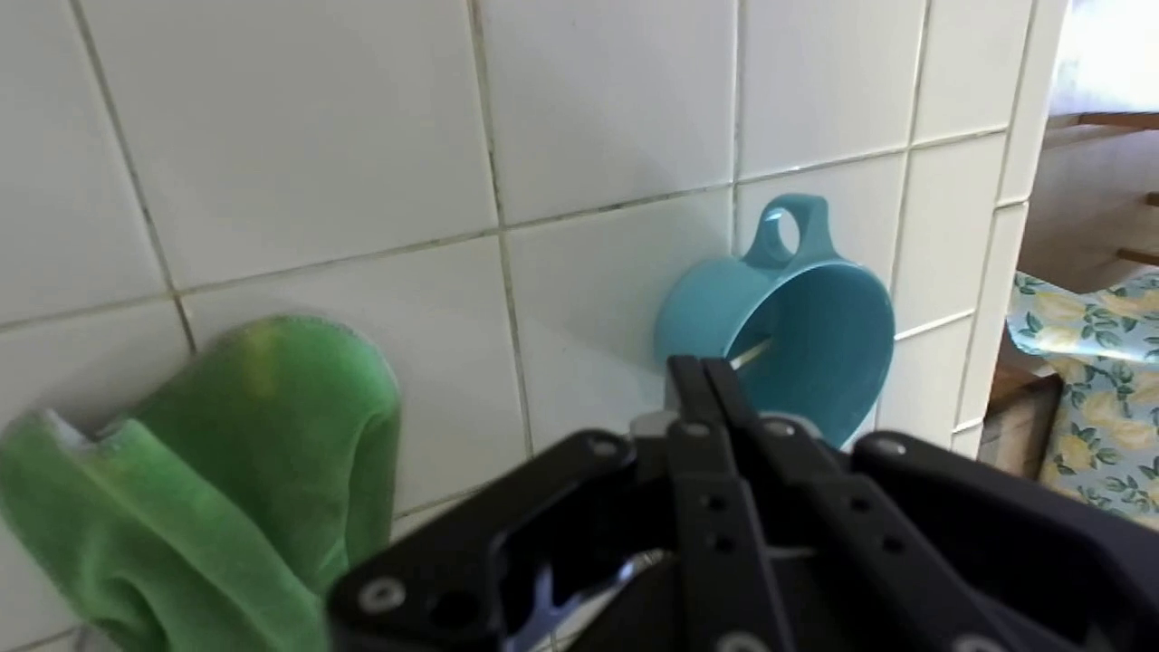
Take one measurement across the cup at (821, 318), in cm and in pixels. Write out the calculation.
Actual span ≈ 9.0 cm
Endpoints: (697, 264), (892, 350)
Apparent span = √((892 − 697)² + (350 − 264)²) = 213 px
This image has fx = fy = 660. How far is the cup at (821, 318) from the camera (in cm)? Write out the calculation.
Depth = focal length × actual span / apparent span = 660 × 9.0 / 213 = 27.9 cm
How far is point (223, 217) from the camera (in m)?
0.211
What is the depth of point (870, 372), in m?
0.282
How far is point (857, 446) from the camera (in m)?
0.121
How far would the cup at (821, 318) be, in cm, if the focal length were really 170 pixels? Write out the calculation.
Depth = focal length × actual span / apparent span = 170 × 9.0 / 213 = 7.2 cm
